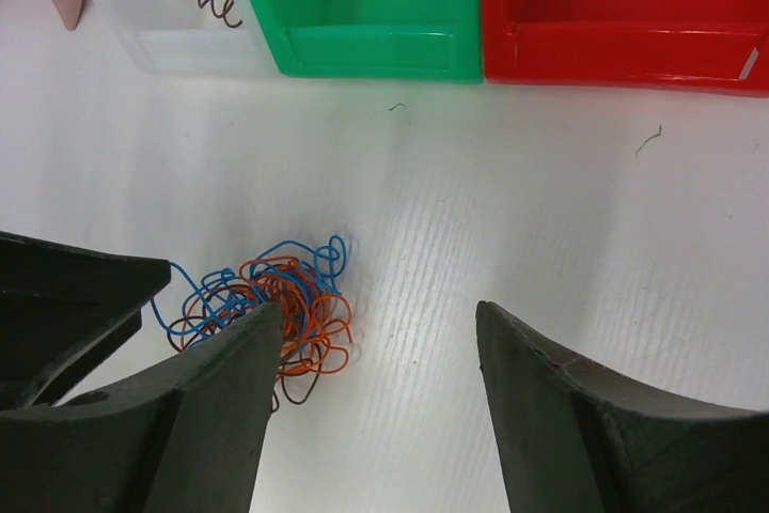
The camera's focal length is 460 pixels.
Q: Along the approach direction, how far must the gripper still advance to reach the red bin at (702, 45)?
A: Looks like 0.095 metres.
Q: Tell me the sideways offset of the green bin at (334, 37) relative to the end effector.
A: Should be 0.023 metres to the left.
Q: How should I move, left or right, to get my gripper in line with the white bin at (177, 40)?
A: For the white bin at (177, 40), it's left.
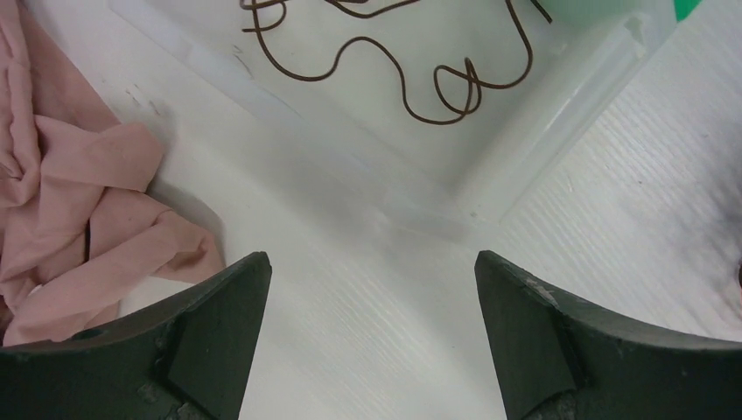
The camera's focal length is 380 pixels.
Q: Along the approach direction, how far must the gripper still advance to reach the pink cloth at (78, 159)?
A: Looks like 0.066 metres.
Q: Tell me the sideways offset of the white bin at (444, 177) relative to the end effector.
A: Should be 0.039 metres to the right.
Q: How should I move, left or right, to get my gripper in line with the pink cloth?
A: For the pink cloth, it's left.
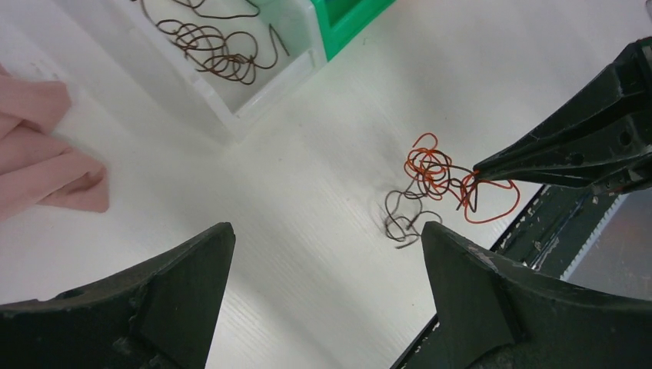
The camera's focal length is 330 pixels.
Q: Along the approach direction, how far must the gripper still advance to reach the pink cloth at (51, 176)?
A: Looks like 0.085 metres.
Q: Tell me the sideways offset of the pink cloth relative to the end effector.
A: Should be 0.211 metres to the left.
